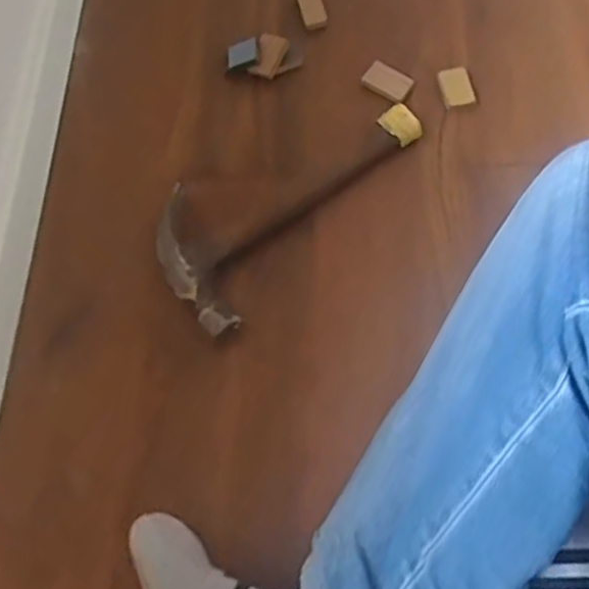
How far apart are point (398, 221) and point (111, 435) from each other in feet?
1.018

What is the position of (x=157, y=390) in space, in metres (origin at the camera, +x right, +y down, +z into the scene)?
(-0.112, 0.075, 0.669)

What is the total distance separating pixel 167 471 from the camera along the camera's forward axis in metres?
0.648

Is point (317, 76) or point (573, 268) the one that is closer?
point (573, 268)

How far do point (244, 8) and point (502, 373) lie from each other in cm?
52.6

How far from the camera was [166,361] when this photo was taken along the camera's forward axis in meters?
0.676

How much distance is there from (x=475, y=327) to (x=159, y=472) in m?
0.295

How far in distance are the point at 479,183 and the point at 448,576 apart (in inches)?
14.00

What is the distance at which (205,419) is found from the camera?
0.661m

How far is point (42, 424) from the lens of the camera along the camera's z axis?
2.174ft

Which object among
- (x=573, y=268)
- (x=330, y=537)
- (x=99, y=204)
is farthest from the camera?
(x=99, y=204)

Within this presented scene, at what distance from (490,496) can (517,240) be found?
164 millimetres

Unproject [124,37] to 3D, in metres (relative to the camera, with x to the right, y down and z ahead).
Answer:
(-0.185, -0.283, 0.794)

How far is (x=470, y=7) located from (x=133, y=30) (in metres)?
0.373

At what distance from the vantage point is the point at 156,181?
739 millimetres

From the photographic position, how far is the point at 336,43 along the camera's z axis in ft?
2.482

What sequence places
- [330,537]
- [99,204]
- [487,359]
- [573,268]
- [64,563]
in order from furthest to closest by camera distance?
[99,204]
[64,563]
[330,537]
[487,359]
[573,268]

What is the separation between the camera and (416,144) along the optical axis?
0.716 m

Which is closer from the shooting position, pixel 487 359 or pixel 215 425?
pixel 487 359

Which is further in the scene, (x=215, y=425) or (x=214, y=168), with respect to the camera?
(x=214, y=168)

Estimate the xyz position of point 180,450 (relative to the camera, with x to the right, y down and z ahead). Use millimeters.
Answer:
(-89, 121, 651)

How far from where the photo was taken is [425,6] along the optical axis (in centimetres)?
75.8

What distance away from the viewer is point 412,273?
0.691 metres
